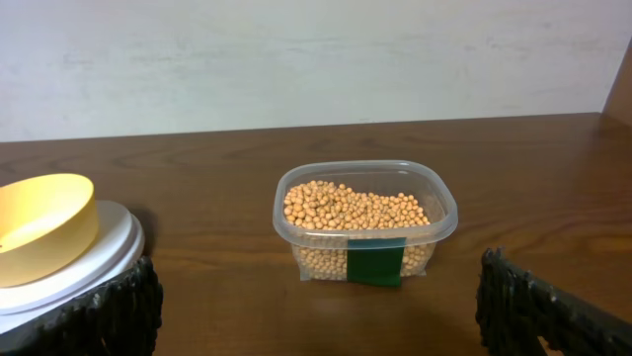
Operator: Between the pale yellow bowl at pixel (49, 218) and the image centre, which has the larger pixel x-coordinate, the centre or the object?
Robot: the centre
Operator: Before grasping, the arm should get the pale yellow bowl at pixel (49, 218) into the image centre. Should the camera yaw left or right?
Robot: left
